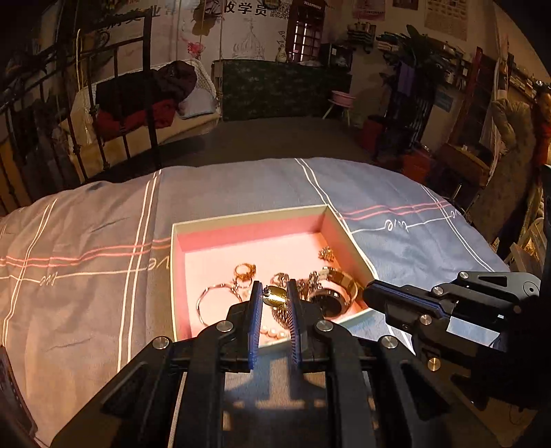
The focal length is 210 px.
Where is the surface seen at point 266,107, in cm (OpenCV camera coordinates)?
(-11.2, -149.6, 222.7)

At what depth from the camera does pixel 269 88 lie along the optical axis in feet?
6.772

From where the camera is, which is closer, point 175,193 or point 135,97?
point 175,193

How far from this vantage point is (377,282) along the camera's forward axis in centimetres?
12.5

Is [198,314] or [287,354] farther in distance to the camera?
[198,314]

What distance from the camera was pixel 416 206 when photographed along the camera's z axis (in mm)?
388

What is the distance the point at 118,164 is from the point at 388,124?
2.247 metres

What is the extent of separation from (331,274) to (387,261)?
0.102m

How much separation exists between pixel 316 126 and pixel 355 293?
252.0cm

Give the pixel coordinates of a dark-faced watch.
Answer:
(332, 298)

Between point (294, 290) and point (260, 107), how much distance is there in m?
2.577

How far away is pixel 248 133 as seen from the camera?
6.314 ft

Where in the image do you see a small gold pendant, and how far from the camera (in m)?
[275, 297], 0.127 m

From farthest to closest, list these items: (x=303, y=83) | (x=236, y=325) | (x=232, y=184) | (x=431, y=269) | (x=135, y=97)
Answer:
1. (x=303, y=83)
2. (x=135, y=97)
3. (x=232, y=184)
4. (x=431, y=269)
5. (x=236, y=325)

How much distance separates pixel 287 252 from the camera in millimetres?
280

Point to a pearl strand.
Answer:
(272, 333)

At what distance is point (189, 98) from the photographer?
1206 mm

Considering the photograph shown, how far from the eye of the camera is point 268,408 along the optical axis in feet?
0.469

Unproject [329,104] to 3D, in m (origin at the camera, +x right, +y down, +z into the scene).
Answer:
(0.761, -1.816, 2.538)

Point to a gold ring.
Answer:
(245, 272)

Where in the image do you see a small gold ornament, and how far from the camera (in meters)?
[326, 254], 0.276 meters

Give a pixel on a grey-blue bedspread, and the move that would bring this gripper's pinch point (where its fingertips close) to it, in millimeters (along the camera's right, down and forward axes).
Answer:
(103, 241), offset (-282, -20, 132)

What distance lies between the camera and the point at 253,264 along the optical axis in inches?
10.21
